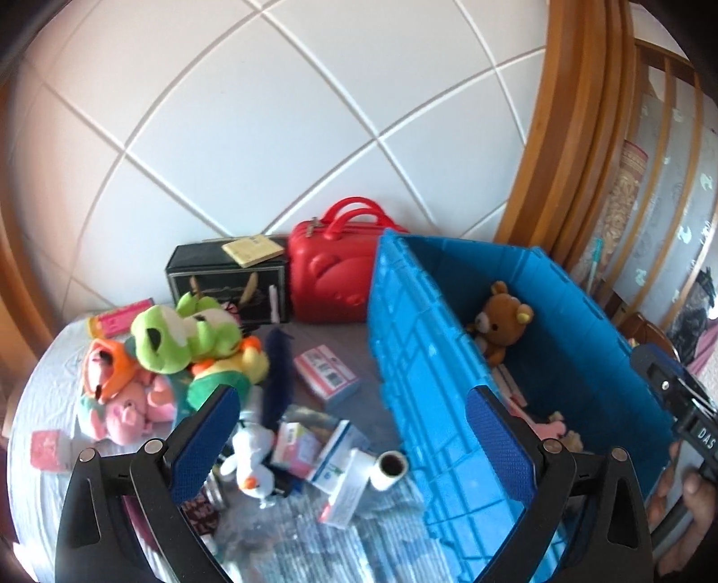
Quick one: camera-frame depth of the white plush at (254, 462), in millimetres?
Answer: 326 millimetres
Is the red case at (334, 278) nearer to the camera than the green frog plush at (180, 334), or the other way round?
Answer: the green frog plush
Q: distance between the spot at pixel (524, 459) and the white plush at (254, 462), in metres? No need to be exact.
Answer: 0.37 metres
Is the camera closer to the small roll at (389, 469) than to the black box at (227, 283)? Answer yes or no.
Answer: yes
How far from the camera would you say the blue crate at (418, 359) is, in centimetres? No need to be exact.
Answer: 34 centimetres
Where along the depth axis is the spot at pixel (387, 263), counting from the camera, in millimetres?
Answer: 432 millimetres
